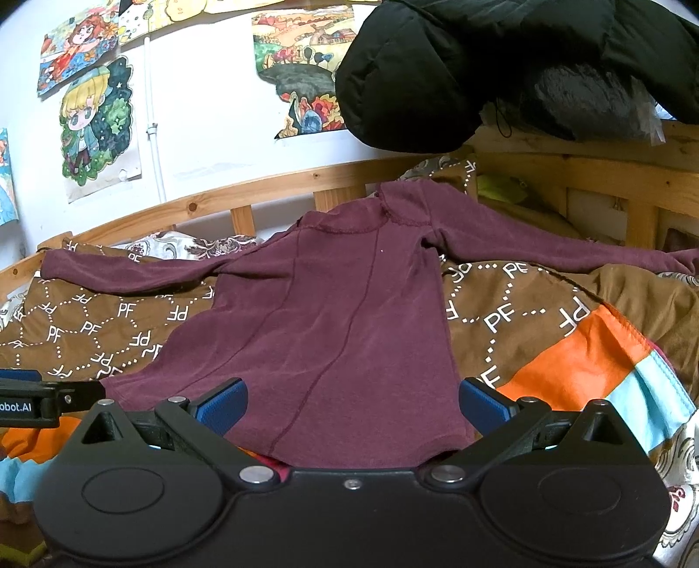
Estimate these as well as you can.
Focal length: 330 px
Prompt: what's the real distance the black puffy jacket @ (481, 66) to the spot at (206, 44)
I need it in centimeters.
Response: 64.6 cm

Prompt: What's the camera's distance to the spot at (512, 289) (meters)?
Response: 0.310 m

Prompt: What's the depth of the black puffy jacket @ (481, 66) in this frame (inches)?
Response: 14.4 in

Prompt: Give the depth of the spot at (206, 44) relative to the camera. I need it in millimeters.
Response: 554 mm

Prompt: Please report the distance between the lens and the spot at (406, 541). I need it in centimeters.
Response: 3.9 cm

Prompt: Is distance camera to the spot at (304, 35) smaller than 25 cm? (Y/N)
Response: N

